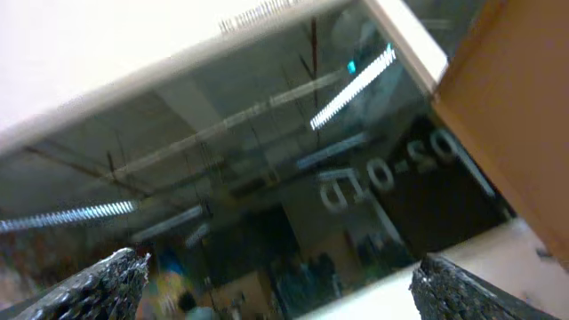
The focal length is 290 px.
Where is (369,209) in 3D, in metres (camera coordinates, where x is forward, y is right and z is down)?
(0.839, 0.254, 0.146)

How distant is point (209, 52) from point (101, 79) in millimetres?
374

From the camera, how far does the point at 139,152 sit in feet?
4.477

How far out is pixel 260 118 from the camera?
1535mm

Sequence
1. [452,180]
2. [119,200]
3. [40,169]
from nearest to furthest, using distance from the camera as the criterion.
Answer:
[452,180] → [40,169] → [119,200]

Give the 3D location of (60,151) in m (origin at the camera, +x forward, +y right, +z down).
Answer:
(1.172, -0.906, -0.032)

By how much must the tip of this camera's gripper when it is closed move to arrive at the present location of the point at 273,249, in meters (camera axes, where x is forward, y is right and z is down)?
(0.812, -0.027, 0.248)

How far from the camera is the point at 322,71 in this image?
4.678 feet

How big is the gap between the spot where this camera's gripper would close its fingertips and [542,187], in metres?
0.745

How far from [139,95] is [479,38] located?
1068 mm

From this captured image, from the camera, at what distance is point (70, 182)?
134.7cm

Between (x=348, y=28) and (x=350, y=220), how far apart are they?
32.59 inches

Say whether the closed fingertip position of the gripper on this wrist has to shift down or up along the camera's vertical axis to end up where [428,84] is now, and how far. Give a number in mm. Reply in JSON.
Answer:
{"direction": "up", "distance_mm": 262}

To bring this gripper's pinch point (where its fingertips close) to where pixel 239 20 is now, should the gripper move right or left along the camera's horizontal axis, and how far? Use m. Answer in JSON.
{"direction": "left", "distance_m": 0.145}

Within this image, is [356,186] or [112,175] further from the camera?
[112,175]

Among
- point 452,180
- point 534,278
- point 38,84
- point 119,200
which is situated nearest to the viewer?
point 534,278

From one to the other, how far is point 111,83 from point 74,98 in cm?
13.5

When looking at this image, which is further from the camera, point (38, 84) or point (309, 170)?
point (38, 84)

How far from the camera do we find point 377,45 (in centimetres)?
117.2

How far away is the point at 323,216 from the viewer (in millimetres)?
862

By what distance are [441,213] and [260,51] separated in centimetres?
84.8

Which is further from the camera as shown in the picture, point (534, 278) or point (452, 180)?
point (452, 180)

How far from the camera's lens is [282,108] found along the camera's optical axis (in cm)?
154.3

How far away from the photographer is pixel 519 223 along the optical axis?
730 millimetres

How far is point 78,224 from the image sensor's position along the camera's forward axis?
4.513ft

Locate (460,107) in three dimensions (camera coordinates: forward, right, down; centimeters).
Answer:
(72.4, 45.0, -13.2)

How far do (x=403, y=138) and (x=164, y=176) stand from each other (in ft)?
3.624
